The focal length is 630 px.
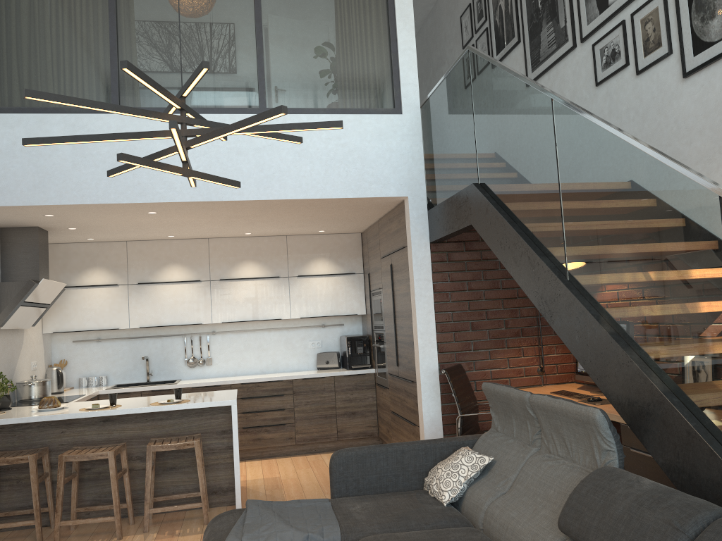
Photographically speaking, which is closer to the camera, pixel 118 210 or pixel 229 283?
pixel 118 210

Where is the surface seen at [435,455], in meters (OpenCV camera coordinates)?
(0.44, 1.10, 3.73)

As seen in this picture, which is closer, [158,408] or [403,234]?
[158,408]

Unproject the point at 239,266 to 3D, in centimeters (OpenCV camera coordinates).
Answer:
(-135, -4, 695)

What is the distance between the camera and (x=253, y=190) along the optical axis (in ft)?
16.3

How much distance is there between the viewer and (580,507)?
237 centimetres

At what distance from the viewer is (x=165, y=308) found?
676 centimetres

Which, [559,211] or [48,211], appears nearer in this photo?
[559,211]

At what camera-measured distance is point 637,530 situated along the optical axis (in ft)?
6.72

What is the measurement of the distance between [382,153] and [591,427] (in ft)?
10.3

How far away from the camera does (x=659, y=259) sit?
2432 mm

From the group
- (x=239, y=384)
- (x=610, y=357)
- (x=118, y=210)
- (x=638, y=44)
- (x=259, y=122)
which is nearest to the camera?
(x=259, y=122)

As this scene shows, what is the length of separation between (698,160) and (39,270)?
522 centimetres

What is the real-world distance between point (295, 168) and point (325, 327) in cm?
278

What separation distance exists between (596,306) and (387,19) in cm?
350

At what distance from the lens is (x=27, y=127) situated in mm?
4693

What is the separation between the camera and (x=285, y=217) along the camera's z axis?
5863 millimetres

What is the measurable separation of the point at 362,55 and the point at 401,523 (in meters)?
3.79

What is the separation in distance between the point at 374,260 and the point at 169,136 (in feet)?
14.3

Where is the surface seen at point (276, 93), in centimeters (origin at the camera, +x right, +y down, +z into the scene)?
(-69, -145, 512)

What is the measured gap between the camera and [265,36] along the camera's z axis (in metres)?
5.14

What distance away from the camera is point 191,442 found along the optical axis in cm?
454

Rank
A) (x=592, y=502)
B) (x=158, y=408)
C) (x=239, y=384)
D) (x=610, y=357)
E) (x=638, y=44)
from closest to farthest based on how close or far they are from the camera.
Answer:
(x=592, y=502) < (x=610, y=357) < (x=638, y=44) < (x=158, y=408) < (x=239, y=384)
